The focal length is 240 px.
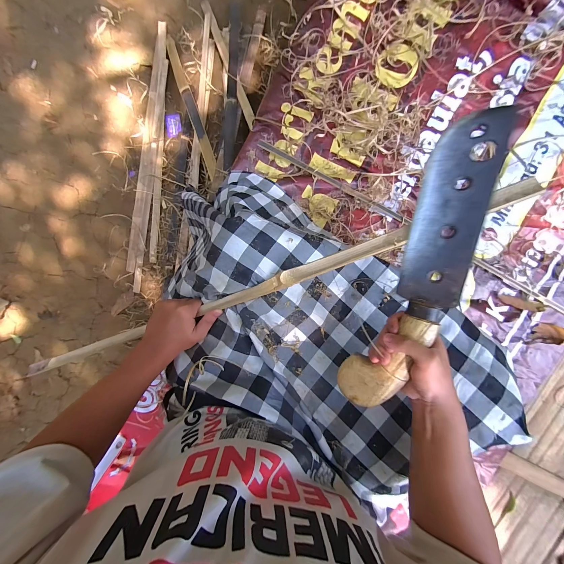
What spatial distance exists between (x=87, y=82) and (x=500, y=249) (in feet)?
4.774

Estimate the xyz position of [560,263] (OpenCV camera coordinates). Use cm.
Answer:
(60.9, -4.1, 52.7)

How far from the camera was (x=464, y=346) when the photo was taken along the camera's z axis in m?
0.369

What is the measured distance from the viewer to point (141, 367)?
0.354 metres

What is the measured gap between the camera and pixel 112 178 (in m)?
0.965

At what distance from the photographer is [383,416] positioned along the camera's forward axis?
379mm

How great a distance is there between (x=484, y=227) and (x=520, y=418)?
0.371 m

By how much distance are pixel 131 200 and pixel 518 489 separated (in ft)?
4.875

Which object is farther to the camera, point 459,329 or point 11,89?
point 11,89

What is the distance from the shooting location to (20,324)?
108.6cm

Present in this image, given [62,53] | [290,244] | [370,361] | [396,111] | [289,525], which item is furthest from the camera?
[62,53]

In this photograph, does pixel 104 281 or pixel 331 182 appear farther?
pixel 104 281

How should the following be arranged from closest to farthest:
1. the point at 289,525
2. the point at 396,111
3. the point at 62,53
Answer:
the point at 289,525
the point at 396,111
the point at 62,53

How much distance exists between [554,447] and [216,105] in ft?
4.701

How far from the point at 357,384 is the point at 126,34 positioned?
1.385 m

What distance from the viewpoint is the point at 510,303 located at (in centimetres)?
52.9

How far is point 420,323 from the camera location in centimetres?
29.0

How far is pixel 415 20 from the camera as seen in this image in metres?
0.490

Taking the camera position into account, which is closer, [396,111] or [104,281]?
[396,111]

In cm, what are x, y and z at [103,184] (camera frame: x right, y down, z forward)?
(-71.8, -39.2, 97.0)

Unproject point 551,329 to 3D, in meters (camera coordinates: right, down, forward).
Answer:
(0.592, 0.103, 0.530)

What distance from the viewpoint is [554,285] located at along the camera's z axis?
53.2 centimetres

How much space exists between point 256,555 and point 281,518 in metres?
0.043
